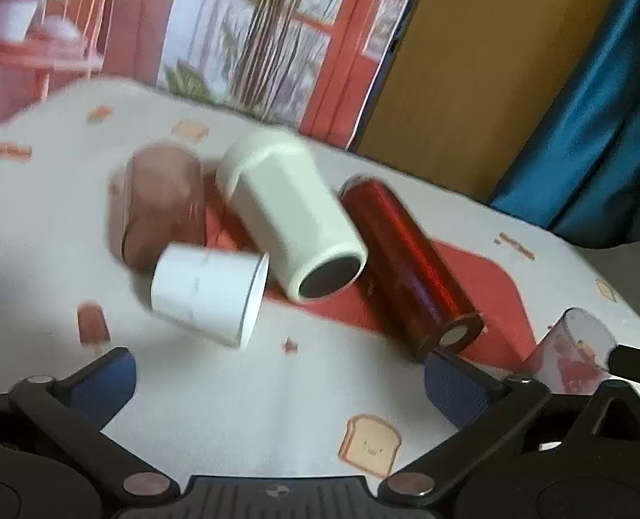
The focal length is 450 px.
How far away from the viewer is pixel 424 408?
322mm

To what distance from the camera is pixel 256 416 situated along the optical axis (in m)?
0.27

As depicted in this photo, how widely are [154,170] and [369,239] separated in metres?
0.20

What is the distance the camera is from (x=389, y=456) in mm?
279

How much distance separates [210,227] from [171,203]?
0.283ft

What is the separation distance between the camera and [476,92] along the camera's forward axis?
2.142 feet

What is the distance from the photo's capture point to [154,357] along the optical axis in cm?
27.2

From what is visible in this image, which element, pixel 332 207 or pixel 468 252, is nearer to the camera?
pixel 332 207

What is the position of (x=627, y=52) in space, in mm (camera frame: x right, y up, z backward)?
(436, 279, -466)

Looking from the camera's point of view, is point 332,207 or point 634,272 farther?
point 634,272

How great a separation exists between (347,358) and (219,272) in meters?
0.12

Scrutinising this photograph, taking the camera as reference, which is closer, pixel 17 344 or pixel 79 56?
pixel 17 344

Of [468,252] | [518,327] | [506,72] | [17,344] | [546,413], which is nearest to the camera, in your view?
[546,413]

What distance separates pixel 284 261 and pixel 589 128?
0.51 meters

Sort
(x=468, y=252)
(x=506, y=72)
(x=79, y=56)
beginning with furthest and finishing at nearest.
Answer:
(x=79, y=56) > (x=506, y=72) > (x=468, y=252)

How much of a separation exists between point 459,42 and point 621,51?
0.27 meters

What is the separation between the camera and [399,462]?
27.8cm

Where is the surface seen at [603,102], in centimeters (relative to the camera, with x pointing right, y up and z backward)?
(40.7, 21.5, -51.4)

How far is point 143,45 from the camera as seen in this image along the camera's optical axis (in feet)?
2.25

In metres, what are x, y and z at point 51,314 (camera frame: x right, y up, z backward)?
(-0.179, -0.039, -0.262)

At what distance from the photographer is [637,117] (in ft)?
1.61

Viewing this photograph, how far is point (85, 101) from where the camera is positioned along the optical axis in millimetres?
493

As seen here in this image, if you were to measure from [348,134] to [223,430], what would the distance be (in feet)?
2.25
